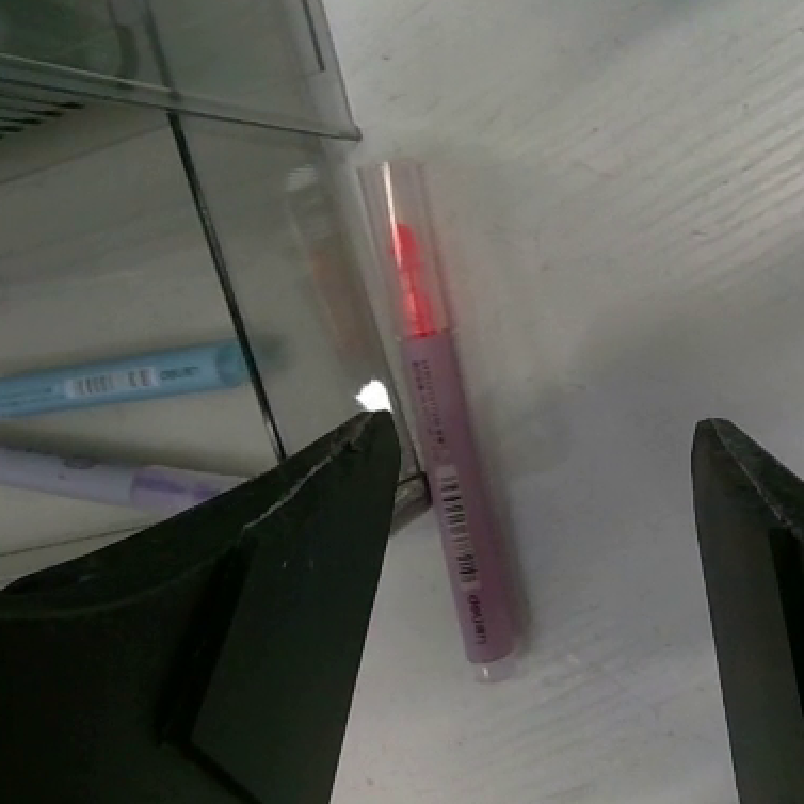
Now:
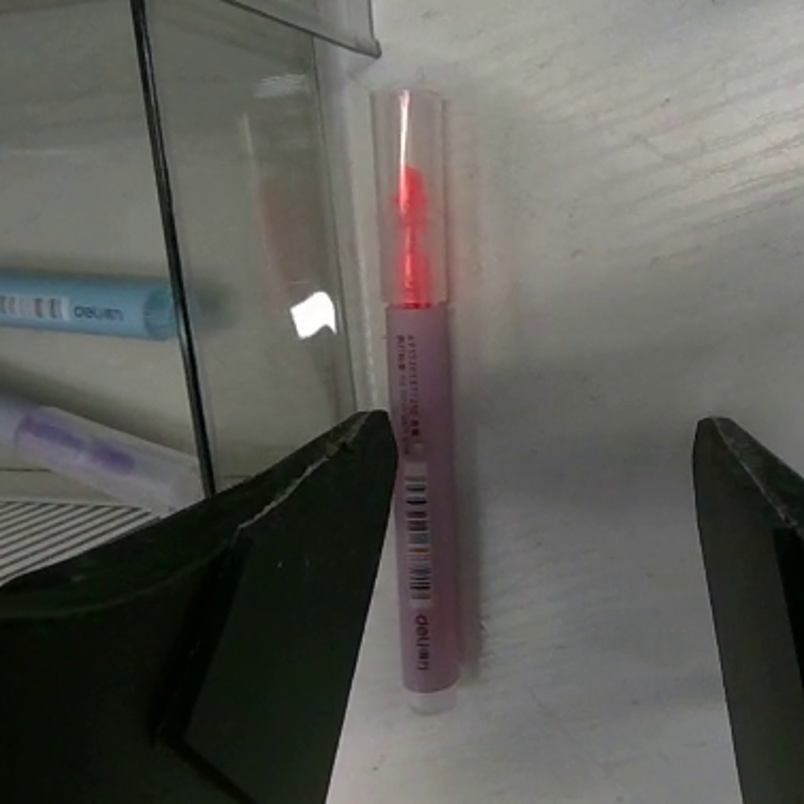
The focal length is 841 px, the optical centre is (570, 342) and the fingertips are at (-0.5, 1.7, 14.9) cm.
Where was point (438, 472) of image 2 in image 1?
[466, 472]
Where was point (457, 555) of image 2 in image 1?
[496, 542]
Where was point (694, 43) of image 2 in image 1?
[608, 79]
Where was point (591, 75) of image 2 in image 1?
[532, 120]
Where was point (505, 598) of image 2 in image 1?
[542, 573]
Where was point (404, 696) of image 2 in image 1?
[468, 668]
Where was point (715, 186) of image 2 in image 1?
[647, 191]
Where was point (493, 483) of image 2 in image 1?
[519, 477]
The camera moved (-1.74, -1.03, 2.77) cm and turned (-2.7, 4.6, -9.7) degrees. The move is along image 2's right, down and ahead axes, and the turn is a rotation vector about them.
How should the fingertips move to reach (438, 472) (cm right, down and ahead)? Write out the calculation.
In image 1: (466, 472)
Lens distortion: small
Corrected for the turn = (466, 472) rotated by (2.7, -4.6, 9.7) degrees = (380, 408)
Shift in y = 408 − 472 = -64 px
Pixels from centre = 408 − 342 = 66 px
Depth = (focal length × move down − pixels from centre × move ahead) ÷ shift = (841 × (-1.03) − 66 × 2.77) ÷ (-64) = (-866.23 − 182.82) ÷ (-64) = -1049.05 ÷ (-64) = 16.4 cm
Right of the camera = (x − centre x) × depth ÷ focal length = (438 − 570) × 16.4 ÷ 841 = -2.6 cm
Down from the camera = (y − centre y) × depth ÷ focal length = (472 − 342) × 16.4 ÷ 841 = 2.5 cm
Offset = (right, down, depth) − fingertips = (-2.6, 2.5, 16.4) − (-0.5, 1.7, 14.9) = (-2.1, 0.8, 1.5) cm
Would the fingertips close on that exact spot? maybe
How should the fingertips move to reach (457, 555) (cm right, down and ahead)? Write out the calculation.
In image 1: (496, 542)
Lens distortion: small
Corrected for the turn = (496, 542) rotated by (2.7, -4.6, 9.7) degrees = (399, 482)
Shift in y = 482 − 555 = -73 px
Pixels from centre = 482 − 342 = 140 px
Depth = (focal length × move down − pixels from centre × move ahead) ÷ shift = (841 × (-1.03) − 140 × 2.77) ÷ (-73) = (-866.23 − 387.8) ÷ (-73) = -1254.03 ÷ (-73) = 17.2 cm
Right of the camera = (x − centre x) × depth ÷ focal length = (457 − 570) × 17.2 ÷ 841 = -2.3 cm
Down from the camera = (y − centre y) × depth ÷ focal length = (555 − 342) × 17.2 ÷ 841 = 4.4 cm
Offset = (right, down, depth) − fingertips = (-2.3, 4.4, 17.2) − (-0.5, 1.7, 14.9) = (-1.8, 2.7, 2.3) cm
Would the fingertips close on that exact spot? no
